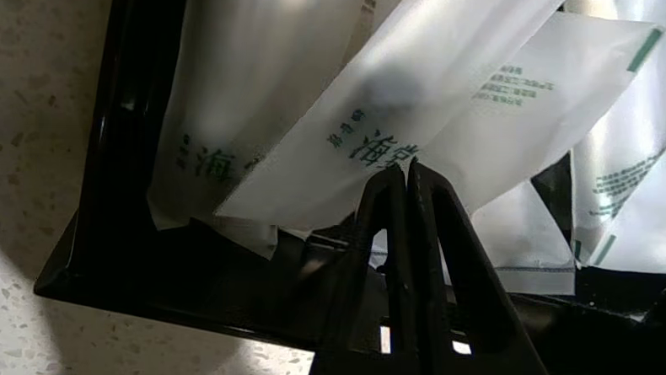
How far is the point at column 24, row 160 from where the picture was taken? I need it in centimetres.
About 15.6 cm
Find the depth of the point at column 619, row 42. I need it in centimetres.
About 11.2 cm
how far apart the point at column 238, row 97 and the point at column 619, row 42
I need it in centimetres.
About 8.3 cm
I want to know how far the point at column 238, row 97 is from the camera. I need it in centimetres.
About 12.7 cm
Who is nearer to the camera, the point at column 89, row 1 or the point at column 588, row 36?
The point at column 588, row 36
